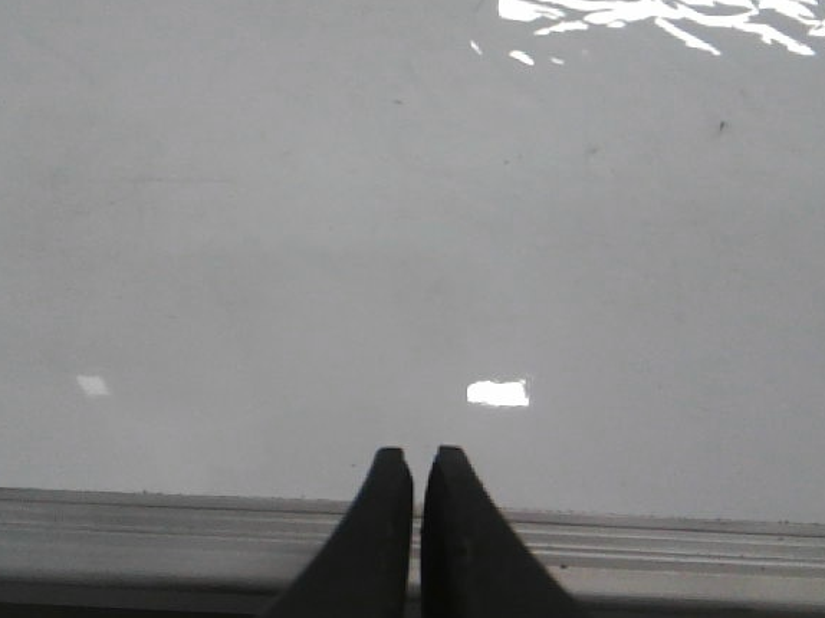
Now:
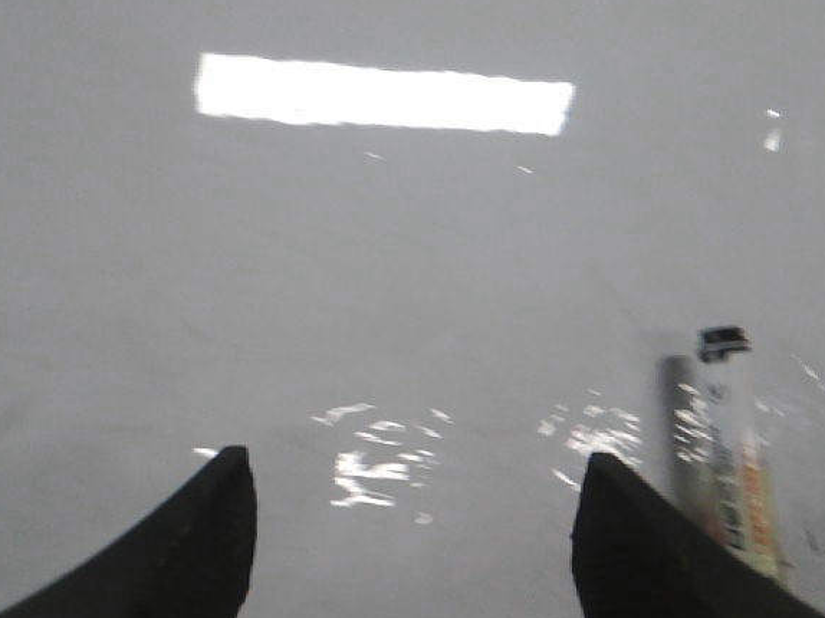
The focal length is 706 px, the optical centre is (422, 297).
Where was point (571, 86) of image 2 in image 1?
out of view
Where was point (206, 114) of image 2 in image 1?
out of view
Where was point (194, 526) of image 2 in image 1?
on the gripper
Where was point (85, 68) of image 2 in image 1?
out of view
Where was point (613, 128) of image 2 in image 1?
out of view
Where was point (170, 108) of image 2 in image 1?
out of view
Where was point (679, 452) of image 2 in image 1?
out of view
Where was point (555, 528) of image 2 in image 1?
out of view
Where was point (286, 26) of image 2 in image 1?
out of view
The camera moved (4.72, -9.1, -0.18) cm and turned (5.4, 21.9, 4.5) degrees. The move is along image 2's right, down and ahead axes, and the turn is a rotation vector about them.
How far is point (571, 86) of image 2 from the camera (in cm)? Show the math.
Match in image 1: out of view, so can't triangulate
Depth ≈ 25.2 cm
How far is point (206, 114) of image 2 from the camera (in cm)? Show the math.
Match in image 1: out of view, so can't triangulate
Depth ≈ 20.7 cm
